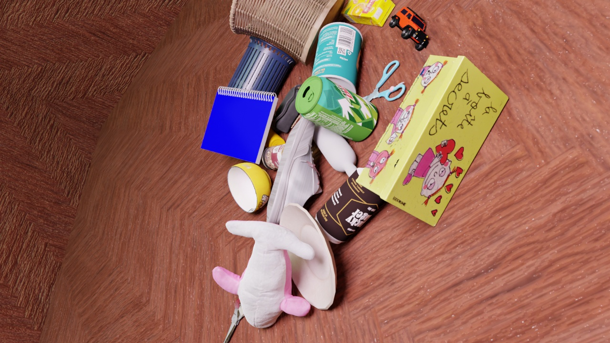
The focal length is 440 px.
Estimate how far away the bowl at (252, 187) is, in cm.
102.8
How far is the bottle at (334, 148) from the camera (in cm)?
85.5
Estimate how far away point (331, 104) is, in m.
0.784
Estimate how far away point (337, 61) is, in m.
0.892
